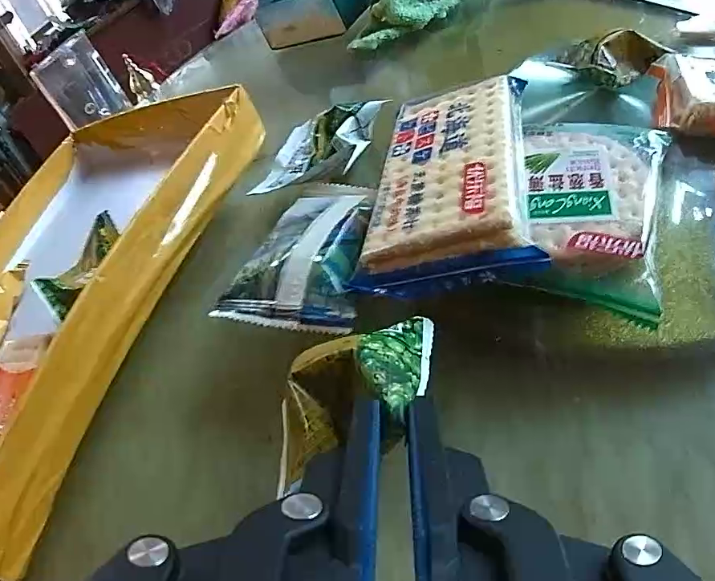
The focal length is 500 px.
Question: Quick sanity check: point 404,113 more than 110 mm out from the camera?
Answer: Yes

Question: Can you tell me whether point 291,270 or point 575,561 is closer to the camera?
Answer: The closer one is point 575,561.

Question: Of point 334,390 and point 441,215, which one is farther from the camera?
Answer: Point 441,215 is further away.

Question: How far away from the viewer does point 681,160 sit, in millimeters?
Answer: The camera is 193 mm from point 681,160.

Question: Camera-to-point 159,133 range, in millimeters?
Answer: 346 mm from the camera.

